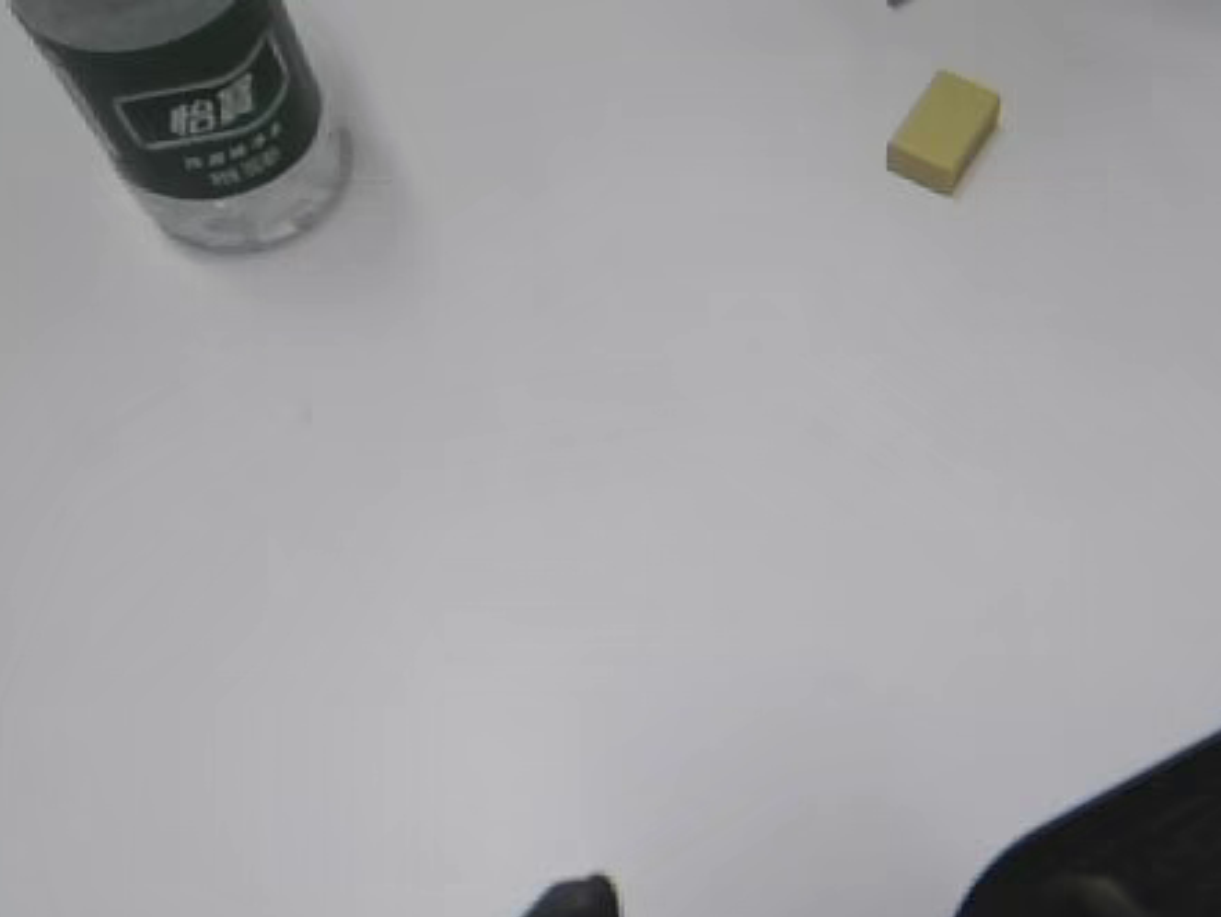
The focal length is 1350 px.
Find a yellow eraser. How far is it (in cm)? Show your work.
Pixel: (948, 125)
Edge pixels: (912, 180), (975, 83)
Size in the image = √((975 − 912)² + (180 − 83)²) = 116 px
Physical size ≈ 3.4 cm
Depth = focal length × physical size ÷ size in the image = 1350 × 3.4 ÷ 116 = 39.6 cm
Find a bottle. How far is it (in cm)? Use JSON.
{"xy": [200, 95], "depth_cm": 32.2}
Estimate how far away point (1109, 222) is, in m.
0.386
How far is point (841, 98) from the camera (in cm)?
40.2
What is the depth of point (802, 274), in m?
0.377
